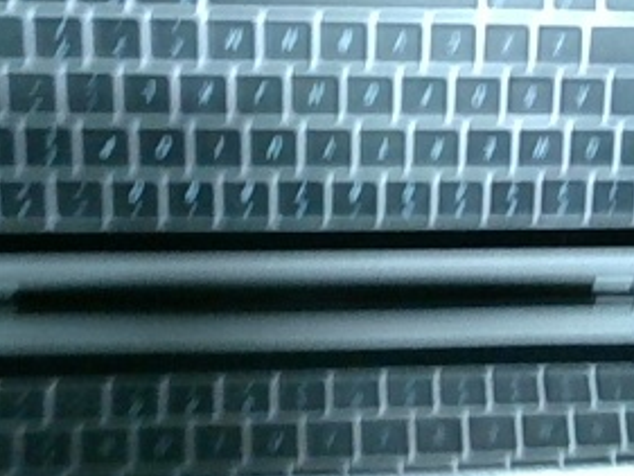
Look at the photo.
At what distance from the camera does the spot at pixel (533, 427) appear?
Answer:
about 206 mm
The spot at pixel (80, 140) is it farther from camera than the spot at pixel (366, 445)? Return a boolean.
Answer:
true
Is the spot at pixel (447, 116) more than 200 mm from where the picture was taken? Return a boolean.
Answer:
true
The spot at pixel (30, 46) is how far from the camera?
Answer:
about 285 mm
